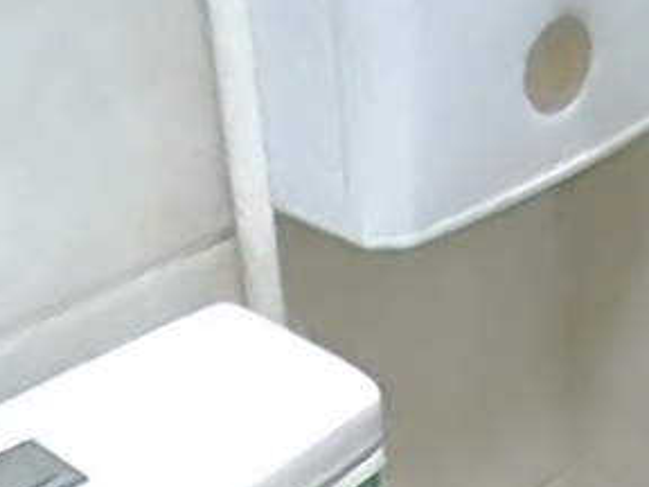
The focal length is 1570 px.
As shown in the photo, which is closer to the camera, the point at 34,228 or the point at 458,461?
the point at 34,228

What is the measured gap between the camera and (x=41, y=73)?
28.85 inches

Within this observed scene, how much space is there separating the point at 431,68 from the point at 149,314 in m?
0.198

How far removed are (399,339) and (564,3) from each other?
16.95 inches

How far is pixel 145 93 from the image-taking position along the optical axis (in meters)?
0.767

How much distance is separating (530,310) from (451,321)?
0.064m

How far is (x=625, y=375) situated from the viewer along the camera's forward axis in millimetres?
1050

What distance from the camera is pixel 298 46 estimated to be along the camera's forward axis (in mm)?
745

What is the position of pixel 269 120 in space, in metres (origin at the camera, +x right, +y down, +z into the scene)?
(-0.027, -0.060, 0.777)

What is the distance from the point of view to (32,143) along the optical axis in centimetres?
74.2

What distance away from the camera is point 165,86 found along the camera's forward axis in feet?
2.533

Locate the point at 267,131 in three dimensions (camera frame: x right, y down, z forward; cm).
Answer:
(-2.9, -5.5, 78.1)

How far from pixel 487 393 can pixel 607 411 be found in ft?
0.314

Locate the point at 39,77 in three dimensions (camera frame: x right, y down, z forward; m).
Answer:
(-0.134, -0.078, 0.732)

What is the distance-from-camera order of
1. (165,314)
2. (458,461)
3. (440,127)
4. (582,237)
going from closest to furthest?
(440,127) → (165,314) → (582,237) → (458,461)

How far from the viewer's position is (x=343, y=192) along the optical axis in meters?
0.763

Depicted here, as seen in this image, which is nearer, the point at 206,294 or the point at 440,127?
the point at 440,127

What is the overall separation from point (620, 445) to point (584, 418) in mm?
33

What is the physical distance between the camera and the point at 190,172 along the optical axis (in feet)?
2.613

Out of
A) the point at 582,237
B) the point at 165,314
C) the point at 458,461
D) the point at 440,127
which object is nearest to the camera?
the point at 440,127

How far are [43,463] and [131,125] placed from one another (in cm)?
18.6

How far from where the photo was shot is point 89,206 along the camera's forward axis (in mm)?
771
